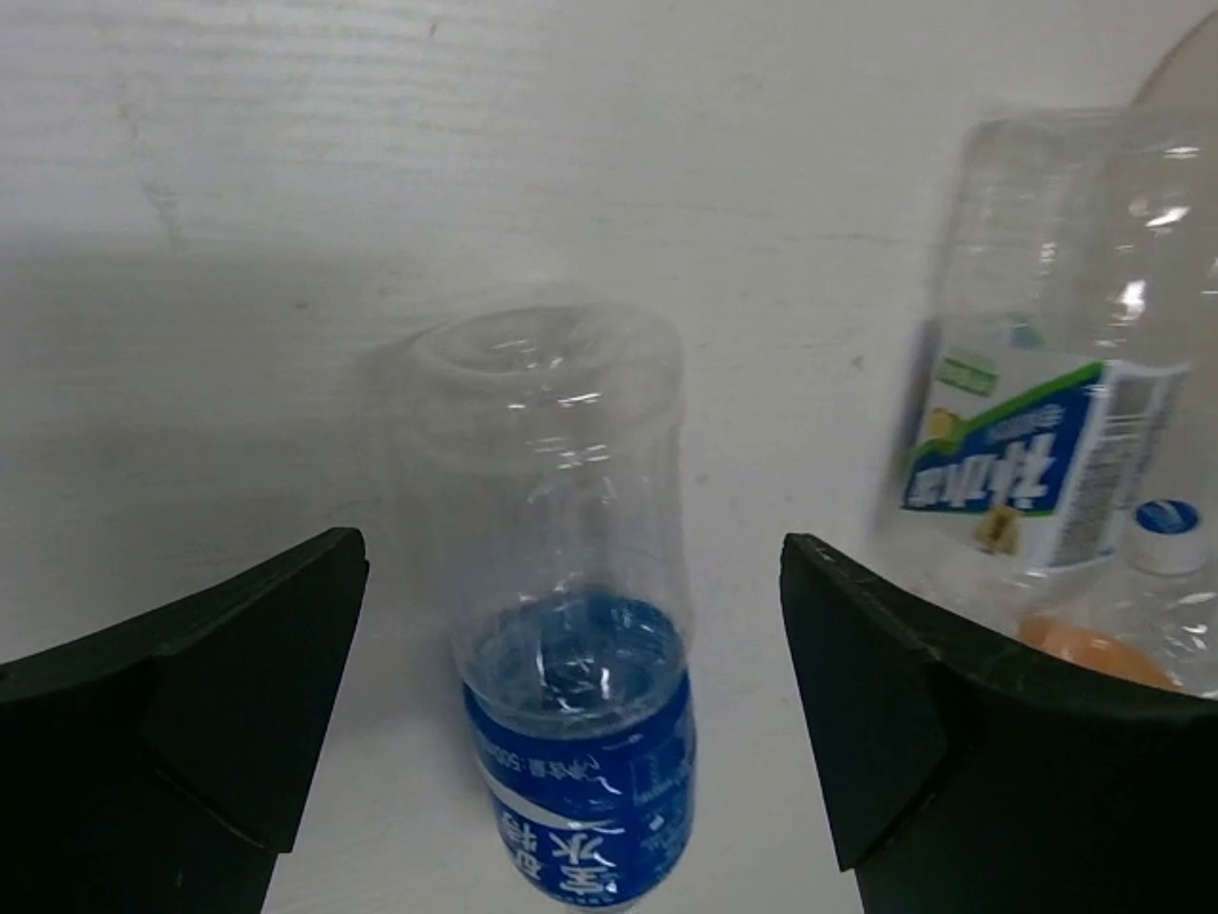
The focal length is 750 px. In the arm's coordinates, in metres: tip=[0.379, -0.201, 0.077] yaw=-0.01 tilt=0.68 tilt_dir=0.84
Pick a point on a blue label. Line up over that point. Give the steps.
Blue label: at (594, 814)
Spot straight below the gripper: (462, 444)
Error right in the image ≈ 0.009 m
Error up in the image ≈ -0.082 m
Image right, in the arm's axes = (cos(yaw), sin(yaw)) = (cos(-0.01), sin(-0.01)) = (1.000, -0.010)
Image up, in the arm's axes = (-sin(yaw), cos(yaw)) = (0.010, 1.000)
Move = error right · image right + error up · image up = 0.009 · (1.000, -0.010) + (-0.082) · (0.010, 1.000) = (0.008, -0.082) m
New position = tip + move = (0.379, -0.201) + (0.008, -0.082) = (0.387, -0.283) m
Distance to move = √(0.008² + (-0.082)²) = 0.082 m
Already lined up (within 0.02 m)? 0.082 ≥ 0.02, so no
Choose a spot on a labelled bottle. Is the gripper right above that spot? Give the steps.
Labelled bottle: at (539, 423)
Spot straight below the gripper: (462, 444)
Error right in the image ≈ 0.023 m
Error up in the image ≈ 0.002 m
Image right, in the arm's axes = (cos(yaw), sin(yaw)) = (cos(-0.01), sin(-0.01)) = (1.000, -0.010)
Image up, in the arm's axes = (-sin(yaw), cos(yaw)) = (0.010, 1.000)
Move = error right · image right + error up · image up = 0.023 · (1.000, -0.010) + 0.002 · (0.010, 1.000) = (0.023, 0.002) m
New position = tip + move = (0.379, -0.201) + (0.023, 0.002) = (0.402, -0.199) m
Distance to move = √(0.023² + 0.002²) = 0.023 m
Lined up (within 0.02 m)? 0.023 ≥ 0.02, so no
